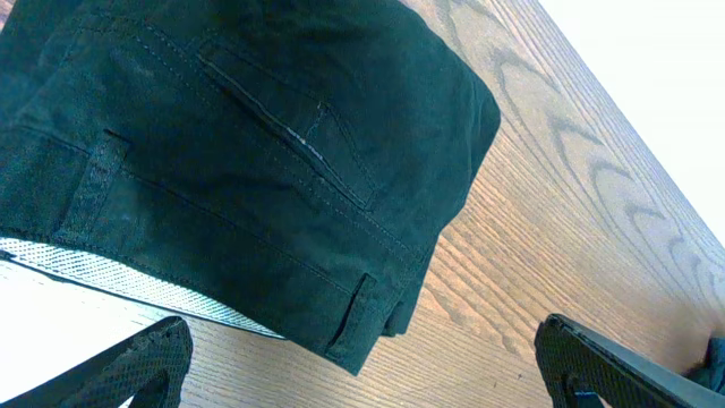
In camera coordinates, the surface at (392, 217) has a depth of 25 cm.
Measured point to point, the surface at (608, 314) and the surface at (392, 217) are 41 cm apart.
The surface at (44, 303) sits 20 cm from the camera.
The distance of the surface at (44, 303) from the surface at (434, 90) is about 27 cm.
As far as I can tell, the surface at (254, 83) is 19 cm from the camera.
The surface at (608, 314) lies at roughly 48 cm from the camera.
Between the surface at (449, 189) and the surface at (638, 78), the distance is 32 cm.
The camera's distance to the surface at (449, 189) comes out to 28 cm.
